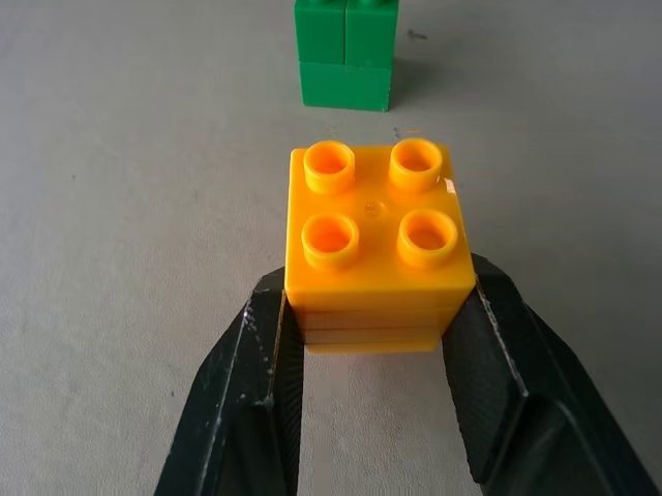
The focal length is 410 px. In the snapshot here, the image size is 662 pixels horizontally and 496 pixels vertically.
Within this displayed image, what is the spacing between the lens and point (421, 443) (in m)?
0.082

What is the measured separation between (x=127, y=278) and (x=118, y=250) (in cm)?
1.0

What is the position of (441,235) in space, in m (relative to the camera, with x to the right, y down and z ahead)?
(0.020, -0.003, 0.075)

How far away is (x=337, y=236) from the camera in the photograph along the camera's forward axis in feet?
0.246

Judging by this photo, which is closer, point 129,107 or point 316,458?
point 316,458

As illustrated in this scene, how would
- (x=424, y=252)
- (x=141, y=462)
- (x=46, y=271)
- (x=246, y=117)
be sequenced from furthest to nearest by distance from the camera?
(x=246, y=117) > (x=46, y=271) > (x=141, y=462) > (x=424, y=252)

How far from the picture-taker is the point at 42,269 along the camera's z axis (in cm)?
11.6

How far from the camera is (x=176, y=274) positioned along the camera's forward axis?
0.112 meters

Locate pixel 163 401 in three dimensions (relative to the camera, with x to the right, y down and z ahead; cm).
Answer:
(-3.9, 3.6, 9.5)

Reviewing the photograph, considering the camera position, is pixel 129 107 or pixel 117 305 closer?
pixel 117 305

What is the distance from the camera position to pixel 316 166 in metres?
0.082

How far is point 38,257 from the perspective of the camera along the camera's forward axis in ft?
0.385

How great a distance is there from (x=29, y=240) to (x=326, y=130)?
0.320 feet

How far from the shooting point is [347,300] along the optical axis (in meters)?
0.074

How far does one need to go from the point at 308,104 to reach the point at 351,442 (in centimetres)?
11.2

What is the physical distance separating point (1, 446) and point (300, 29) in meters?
0.137

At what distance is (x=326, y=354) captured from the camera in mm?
85

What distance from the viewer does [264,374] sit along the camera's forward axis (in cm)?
6.4

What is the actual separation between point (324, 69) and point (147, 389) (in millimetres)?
111

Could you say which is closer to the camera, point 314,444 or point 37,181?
point 314,444

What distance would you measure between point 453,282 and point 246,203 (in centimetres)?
7.0

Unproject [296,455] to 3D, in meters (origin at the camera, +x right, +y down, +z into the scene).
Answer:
(-0.007, 0.041, 0.080)

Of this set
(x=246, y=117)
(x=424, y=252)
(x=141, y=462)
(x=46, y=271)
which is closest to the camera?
(x=424, y=252)
